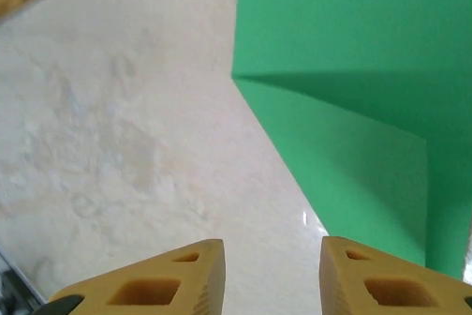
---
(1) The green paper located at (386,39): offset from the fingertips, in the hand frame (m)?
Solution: 0.037 right, 0.042 up, 0.054 forward
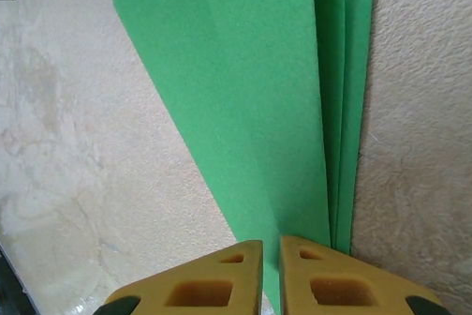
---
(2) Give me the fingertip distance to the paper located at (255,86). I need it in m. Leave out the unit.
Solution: 0.043
